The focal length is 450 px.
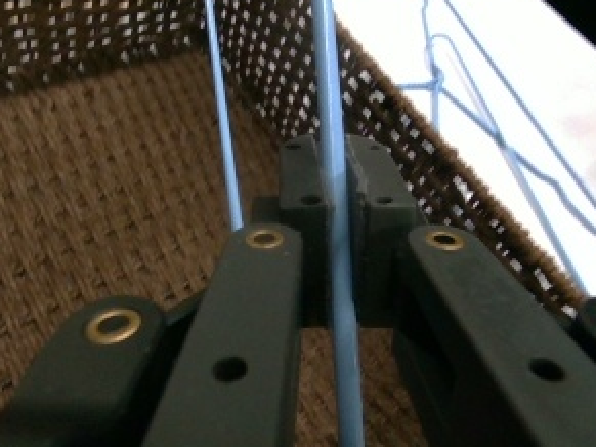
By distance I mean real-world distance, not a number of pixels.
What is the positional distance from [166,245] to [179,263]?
14 mm

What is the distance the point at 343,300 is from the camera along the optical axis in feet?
0.31

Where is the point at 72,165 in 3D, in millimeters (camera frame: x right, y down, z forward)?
(-142, -37, 280)

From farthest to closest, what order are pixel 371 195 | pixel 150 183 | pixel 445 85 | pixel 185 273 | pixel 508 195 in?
pixel 445 85 → pixel 508 195 → pixel 150 183 → pixel 185 273 → pixel 371 195

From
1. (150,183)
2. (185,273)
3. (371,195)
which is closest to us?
(371,195)

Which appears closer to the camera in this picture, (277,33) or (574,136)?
(277,33)

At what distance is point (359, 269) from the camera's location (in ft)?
0.30

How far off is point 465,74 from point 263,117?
263mm

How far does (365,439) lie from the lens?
0.815 ft

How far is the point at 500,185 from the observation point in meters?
0.40

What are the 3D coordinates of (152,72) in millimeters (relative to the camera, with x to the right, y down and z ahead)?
(-110, -114, 336)

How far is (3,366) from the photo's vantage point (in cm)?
21.7

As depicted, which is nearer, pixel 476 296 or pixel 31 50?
pixel 476 296

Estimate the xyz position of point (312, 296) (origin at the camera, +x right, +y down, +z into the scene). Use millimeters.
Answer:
(3, 15, 93)

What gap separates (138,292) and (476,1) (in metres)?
0.56

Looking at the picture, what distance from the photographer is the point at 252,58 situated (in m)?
0.32

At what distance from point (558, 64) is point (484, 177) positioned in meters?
0.27

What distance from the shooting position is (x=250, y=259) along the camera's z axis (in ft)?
0.24

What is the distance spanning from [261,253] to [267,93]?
0.26 meters

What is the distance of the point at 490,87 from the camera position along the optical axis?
0.48 meters

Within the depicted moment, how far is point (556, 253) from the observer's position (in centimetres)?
37.7

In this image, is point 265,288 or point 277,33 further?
point 277,33

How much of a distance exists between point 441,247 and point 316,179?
0.110 feet
